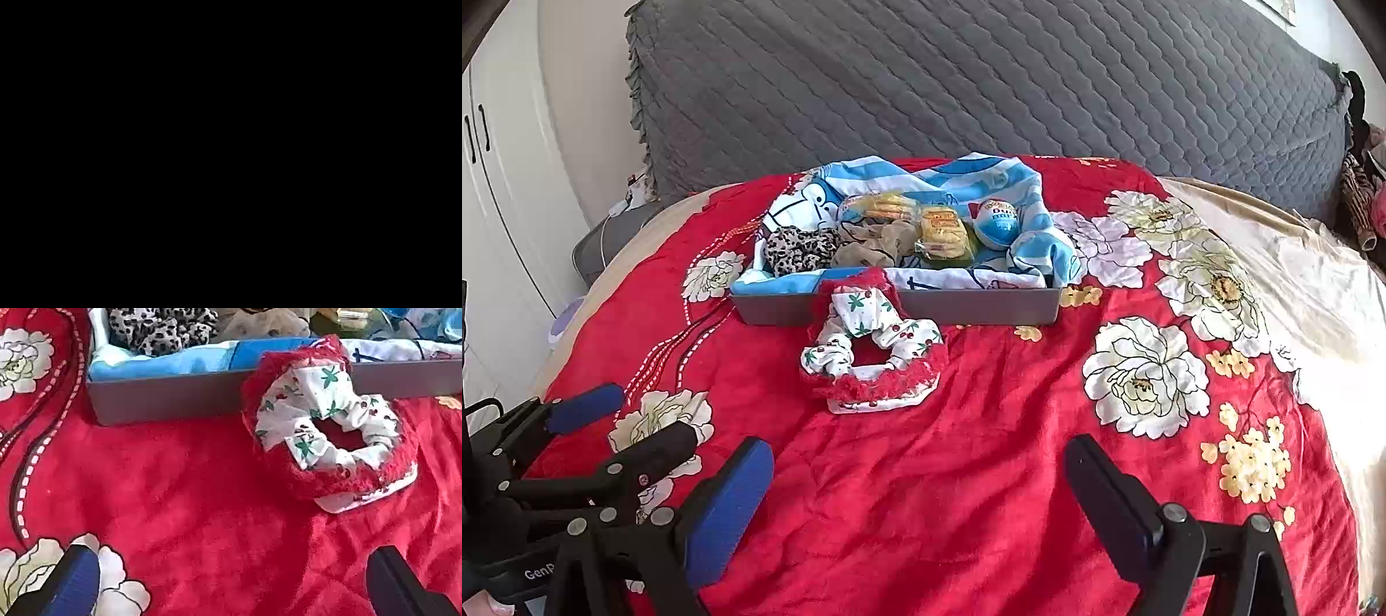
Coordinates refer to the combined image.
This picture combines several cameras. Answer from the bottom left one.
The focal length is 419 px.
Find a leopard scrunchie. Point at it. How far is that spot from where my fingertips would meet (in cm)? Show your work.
Where the fingertips would meet: pixel (236, 548), depth ≈ 13.1 cm
Leopard scrunchie: pixel (162, 321), depth ≈ 28.4 cm
Ahead = object depth − fingertip depth = 28.4 − 13.1 = 15.3 cm
Right of the fingertips ≈ -5.2 cm
Down from the fingertips ≈ -11.7 cm
Total distance = √(ahead² + right² + down²) = √(15.3² + (-5.2)² + (-11.7)²) = 20.0 cm
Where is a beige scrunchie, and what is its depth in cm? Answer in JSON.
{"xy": [264, 311], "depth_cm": 28.8}
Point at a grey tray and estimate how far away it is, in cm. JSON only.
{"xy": [176, 392], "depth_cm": 26.8}
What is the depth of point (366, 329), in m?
0.329
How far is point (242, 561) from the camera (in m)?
0.217
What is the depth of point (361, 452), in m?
0.232
